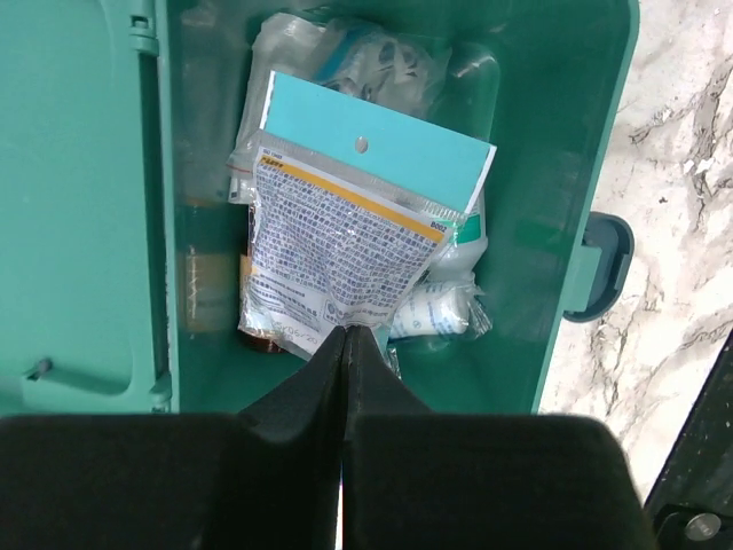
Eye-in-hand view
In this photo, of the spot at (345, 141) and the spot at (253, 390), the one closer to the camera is the spot at (345, 141).
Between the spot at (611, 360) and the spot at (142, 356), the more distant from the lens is the spot at (611, 360).
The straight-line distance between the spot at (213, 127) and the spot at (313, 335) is 106 mm.
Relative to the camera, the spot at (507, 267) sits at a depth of 234 mm.
